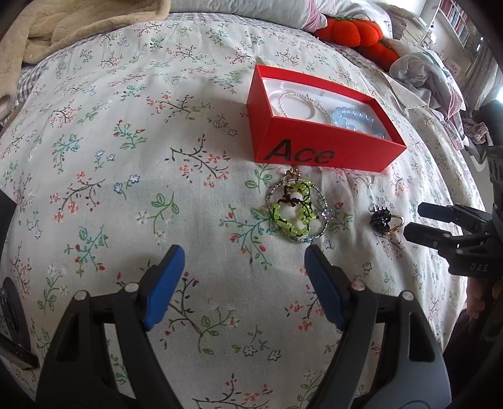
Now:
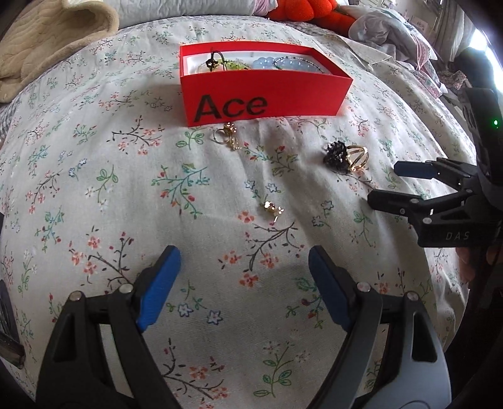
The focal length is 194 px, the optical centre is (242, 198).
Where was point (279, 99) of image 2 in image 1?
[344, 155]
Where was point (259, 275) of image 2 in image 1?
[313, 321]
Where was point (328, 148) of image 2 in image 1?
[374, 210]
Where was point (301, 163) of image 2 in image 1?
[354, 224]
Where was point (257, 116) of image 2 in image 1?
[320, 164]
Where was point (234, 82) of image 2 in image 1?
[316, 134]
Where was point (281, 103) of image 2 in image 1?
[345, 158]
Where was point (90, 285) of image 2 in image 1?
hidden
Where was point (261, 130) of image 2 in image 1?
[323, 182]
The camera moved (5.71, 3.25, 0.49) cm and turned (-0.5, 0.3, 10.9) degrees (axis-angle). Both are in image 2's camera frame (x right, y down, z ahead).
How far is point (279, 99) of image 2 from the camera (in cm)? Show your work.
Match in image 1: (344, 155)
Lens distortion: too large to triangulate
Estimated depth ≈ 17.0 cm
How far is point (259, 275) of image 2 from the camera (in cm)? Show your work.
Match in image 1: (313, 321)
Lens distortion: too large to triangulate
Estimated depth ≈ 11.3 cm
